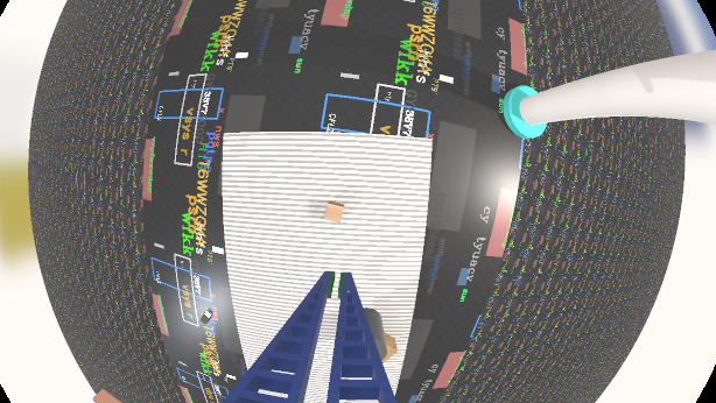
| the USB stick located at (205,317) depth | 384 mm |
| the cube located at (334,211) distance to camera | 338 mm |
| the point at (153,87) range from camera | 1059 mm |
